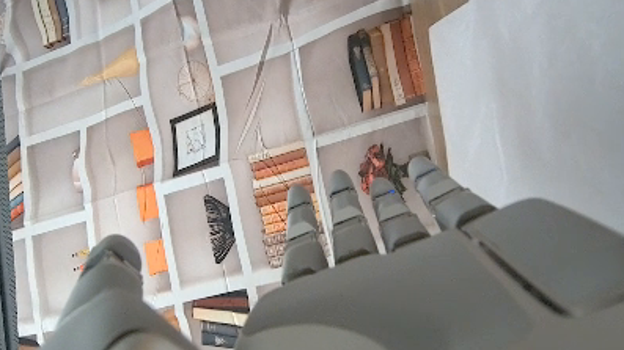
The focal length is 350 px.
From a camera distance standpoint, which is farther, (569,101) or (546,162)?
(546,162)

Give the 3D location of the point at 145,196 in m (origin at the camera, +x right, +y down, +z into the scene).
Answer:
(-0.313, 0.037, 0.643)

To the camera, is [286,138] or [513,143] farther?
[286,138]

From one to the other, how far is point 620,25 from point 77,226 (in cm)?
79.8

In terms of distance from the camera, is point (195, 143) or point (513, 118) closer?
point (513, 118)

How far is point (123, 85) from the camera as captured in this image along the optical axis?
2.167 feet

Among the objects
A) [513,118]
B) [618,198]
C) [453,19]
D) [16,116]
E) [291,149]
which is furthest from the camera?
[16,116]

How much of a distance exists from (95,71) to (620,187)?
80.2cm

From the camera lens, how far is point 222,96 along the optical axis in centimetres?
63.0

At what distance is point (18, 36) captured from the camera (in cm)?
72.8

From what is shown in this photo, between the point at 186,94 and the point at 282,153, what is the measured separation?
21.5cm

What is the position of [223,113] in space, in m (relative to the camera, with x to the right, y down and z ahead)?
(-0.161, -0.103, 0.626)

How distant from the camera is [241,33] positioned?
0.62 meters

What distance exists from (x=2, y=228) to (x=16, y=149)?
793 mm

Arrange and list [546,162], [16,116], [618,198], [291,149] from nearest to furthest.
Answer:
[618,198], [546,162], [291,149], [16,116]

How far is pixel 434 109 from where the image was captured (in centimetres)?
51.0

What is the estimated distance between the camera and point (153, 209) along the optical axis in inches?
25.16

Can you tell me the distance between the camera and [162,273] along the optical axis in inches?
24.76

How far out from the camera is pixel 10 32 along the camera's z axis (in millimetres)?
730

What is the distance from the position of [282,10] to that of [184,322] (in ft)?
1.76

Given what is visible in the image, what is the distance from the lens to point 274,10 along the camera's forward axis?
2.023 feet

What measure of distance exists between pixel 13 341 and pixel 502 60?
5.424 ft

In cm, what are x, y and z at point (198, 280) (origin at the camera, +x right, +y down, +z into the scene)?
(-20.2, 17.1, 61.5)
